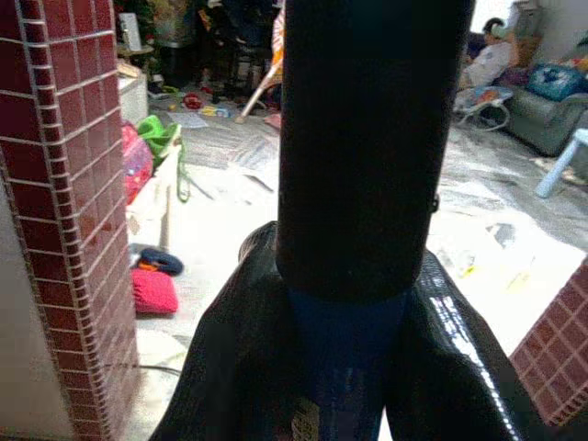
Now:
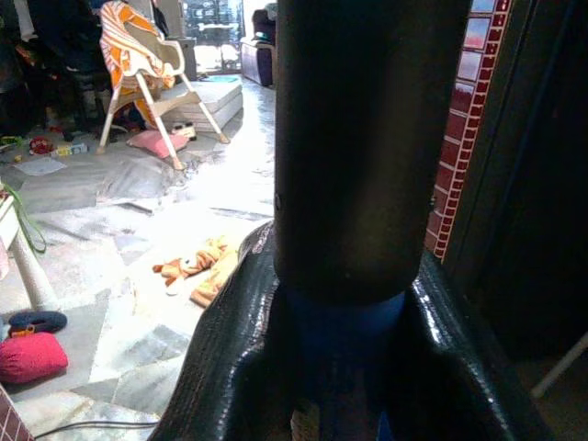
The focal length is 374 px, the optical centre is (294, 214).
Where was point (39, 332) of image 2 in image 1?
[161, 271]
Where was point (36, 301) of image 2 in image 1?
[164, 243]
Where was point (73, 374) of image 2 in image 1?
[178, 321]
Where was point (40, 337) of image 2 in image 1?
[161, 277]
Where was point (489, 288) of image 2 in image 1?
out of view
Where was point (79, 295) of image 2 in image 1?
[197, 249]
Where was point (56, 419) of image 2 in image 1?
[158, 357]
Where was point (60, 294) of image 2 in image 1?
[183, 243]
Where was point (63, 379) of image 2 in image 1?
[170, 323]
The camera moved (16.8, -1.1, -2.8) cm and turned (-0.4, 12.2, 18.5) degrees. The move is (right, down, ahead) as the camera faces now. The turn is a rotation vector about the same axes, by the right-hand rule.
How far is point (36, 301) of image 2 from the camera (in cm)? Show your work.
Same point in image 1: (164, 243)
Lens distortion: small
Without the rotation = (164, 243) rotated by (0.4, -12.2, -18.5) degrees = (86, 301)
Disparity in x = 86 - 36 = 50 px
Pixels from centre = 86 - 294 = -208 px
Depth = (focal length * move right - pixels from centre * move ahead) / disparity = (374 * 16.8 - (-208) * (-2.8)) / 50 = (6283.2 - 582.4) / 50 = 5700.8 / 50 = 114.0 cm
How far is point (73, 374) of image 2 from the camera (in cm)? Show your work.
Same point in image 1: (178, 321)
Lens distortion: small
Without the rotation = (178, 321) rotated by (0.4, -12.2, -18.5) degrees = (130, 374)
Disparity in x = 130 - 73 = 57 px
Pixels from centre = 130 - 294 = -164 px
Depth = (focal length * move right - pixels from centre * move ahead) / disparity = (374 * 16.8 - (-164) * (-2.8)) / 57 = (6283.2 - 459.2) / 57 = 5824 / 57 = 102.2 cm
